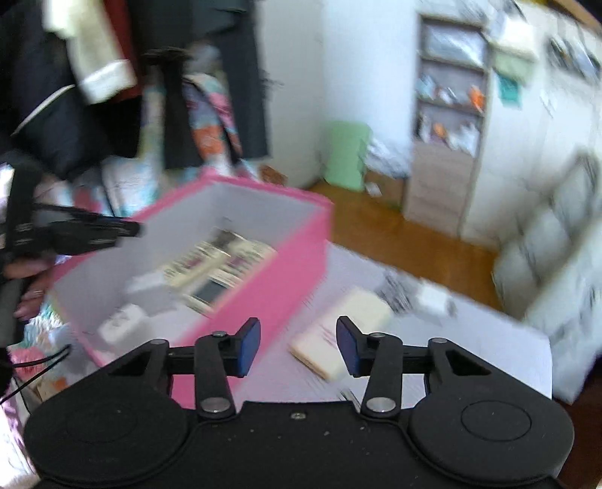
Pixel (492, 264) has a depth from the camera of 1.5 metres.
Depth-wise, of pixel (319, 110) and pixel (274, 327), the nearer is pixel (274, 327).
The segment joining pixel (507, 205) and pixel (406, 242) has a length of 0.8 metres.
Seen from the camera, pixel (326, 292) lies further off than pixel (274, 272) by about 0.1 metres.
